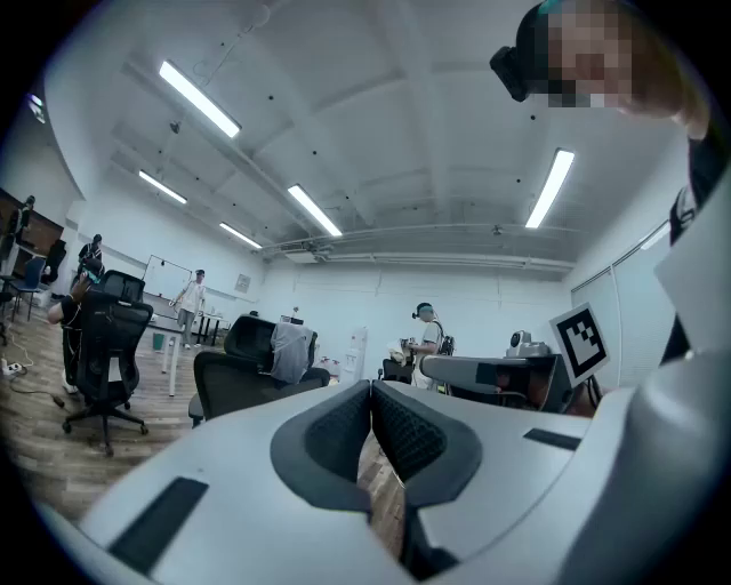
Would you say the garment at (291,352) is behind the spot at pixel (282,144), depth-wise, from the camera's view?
no

